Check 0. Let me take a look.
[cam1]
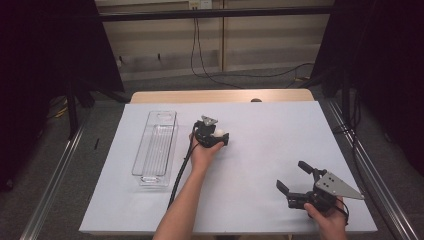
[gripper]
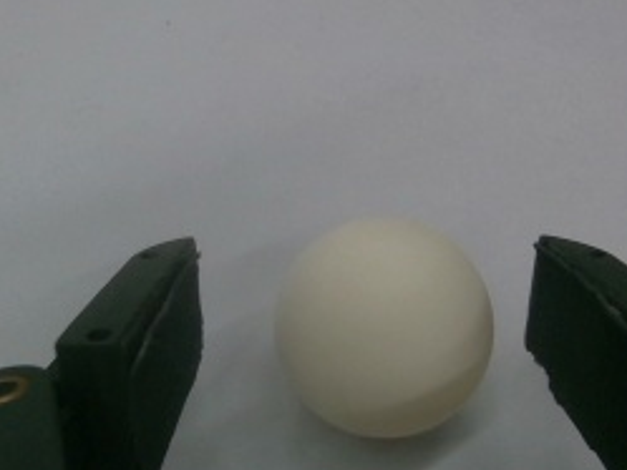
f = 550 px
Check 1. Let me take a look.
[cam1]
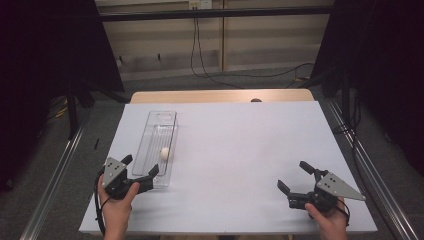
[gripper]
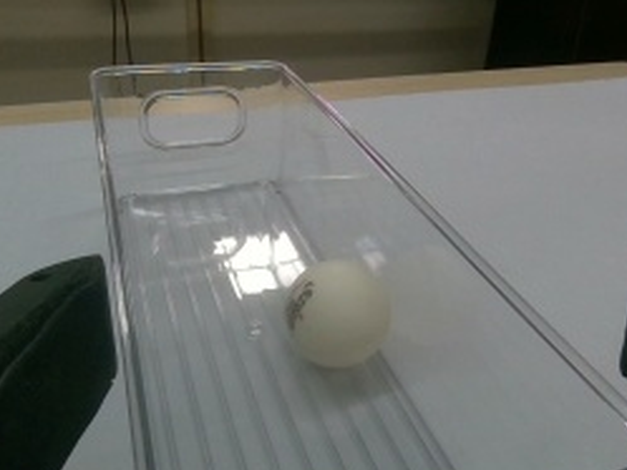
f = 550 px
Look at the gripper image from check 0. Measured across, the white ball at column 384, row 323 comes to 4 centimetres.
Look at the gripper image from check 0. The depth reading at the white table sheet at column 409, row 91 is 17 centimetres.
